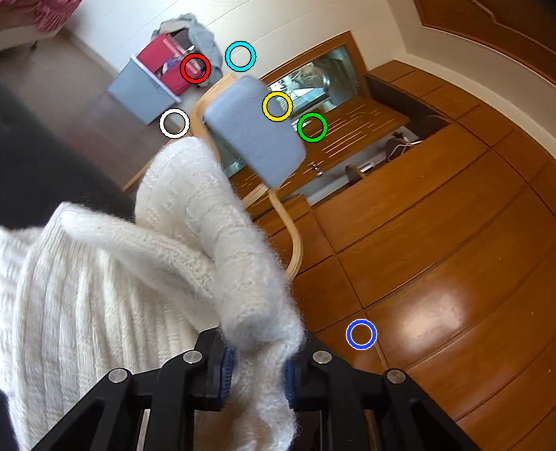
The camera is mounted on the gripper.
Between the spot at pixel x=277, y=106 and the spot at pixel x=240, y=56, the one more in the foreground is the spot at pixel x=277, y=106.
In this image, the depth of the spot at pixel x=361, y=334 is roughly 3 ft.
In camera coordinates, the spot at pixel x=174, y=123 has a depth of 7 ft.
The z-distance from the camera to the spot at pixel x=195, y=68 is 5 ft.
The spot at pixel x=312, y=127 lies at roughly 8 ft from the camera.
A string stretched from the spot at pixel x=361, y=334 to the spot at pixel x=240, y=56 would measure 7 ft.
